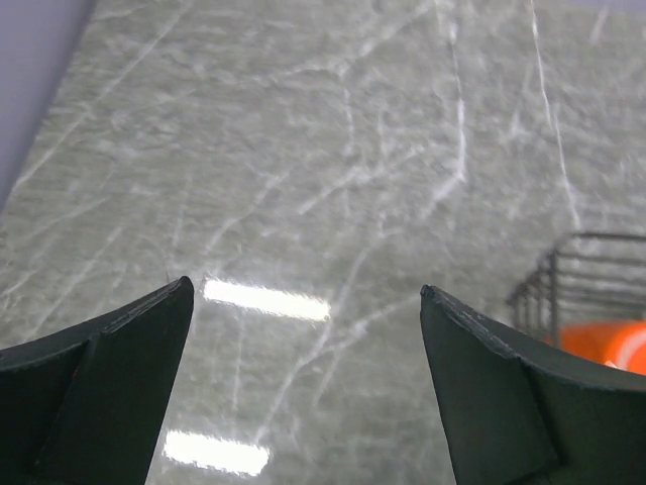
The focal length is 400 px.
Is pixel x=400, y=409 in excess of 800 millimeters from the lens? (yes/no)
no
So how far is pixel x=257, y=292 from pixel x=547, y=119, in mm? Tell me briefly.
Just about 372 millimeters.
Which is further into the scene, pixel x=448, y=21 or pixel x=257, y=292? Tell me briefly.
It would be pixel x=448, y=21.
